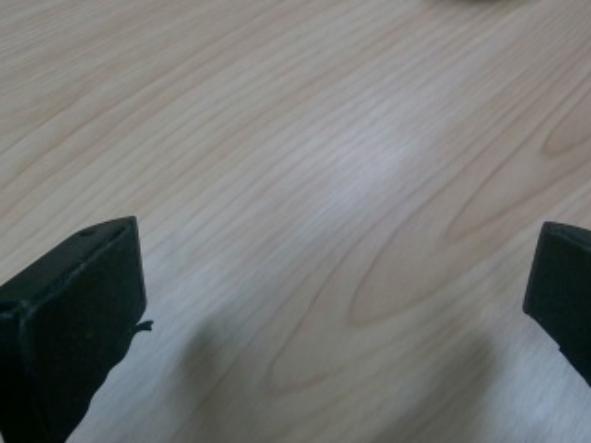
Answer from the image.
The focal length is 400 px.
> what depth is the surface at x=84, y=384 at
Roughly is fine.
7 cm.
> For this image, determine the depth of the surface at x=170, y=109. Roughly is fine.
15 cm.
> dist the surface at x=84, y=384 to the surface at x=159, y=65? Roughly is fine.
14 cm.
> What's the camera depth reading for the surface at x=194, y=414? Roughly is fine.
10 cm.
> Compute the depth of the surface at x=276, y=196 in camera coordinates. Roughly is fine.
13 cm.
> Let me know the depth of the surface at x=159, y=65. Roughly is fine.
16 cm.
